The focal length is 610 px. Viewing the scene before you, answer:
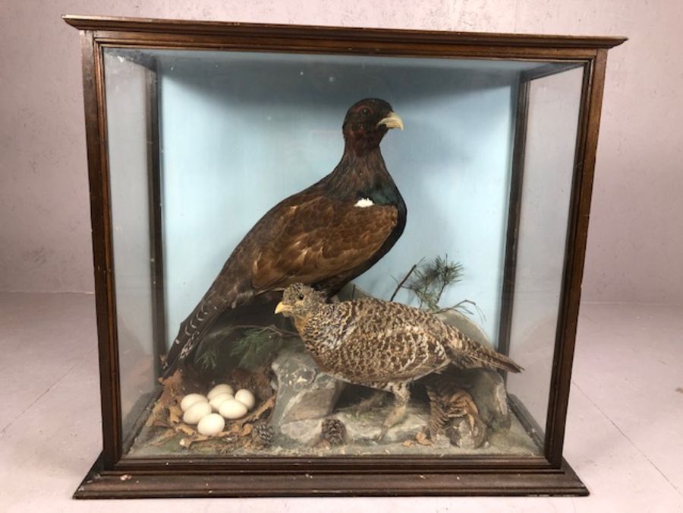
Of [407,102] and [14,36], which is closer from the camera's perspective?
[407,102]

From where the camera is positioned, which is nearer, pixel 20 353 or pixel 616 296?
pixel 20 353

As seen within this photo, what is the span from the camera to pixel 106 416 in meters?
1.31

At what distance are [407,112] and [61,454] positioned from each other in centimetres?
115

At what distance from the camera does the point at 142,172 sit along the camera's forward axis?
1.32 meters

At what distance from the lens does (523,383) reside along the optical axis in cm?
146

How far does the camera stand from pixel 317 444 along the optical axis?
139 cm

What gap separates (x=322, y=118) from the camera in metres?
1.31

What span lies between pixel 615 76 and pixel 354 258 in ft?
6.16

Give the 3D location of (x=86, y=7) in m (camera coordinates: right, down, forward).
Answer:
(-1.04, -1.02, 2.51)

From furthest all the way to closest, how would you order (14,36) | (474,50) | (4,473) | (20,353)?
(14,36) → (20,353) → (4,473) → (474,50)

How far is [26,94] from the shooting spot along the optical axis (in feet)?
8.57

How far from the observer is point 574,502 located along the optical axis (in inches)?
52.2

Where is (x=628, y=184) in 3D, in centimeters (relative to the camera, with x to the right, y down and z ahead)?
(128, -32, 273)

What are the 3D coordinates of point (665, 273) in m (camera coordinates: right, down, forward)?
(1.50, 0.08, 2.83)

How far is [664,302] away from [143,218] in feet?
8.13

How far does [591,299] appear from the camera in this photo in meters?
2.86

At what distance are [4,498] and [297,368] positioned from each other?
0.67 meters

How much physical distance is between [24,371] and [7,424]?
37cm

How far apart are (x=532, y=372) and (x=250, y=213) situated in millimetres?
752

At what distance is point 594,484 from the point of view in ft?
4.59

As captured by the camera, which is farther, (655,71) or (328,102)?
(655,71)

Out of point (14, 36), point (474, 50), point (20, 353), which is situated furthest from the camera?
point (14, 36)
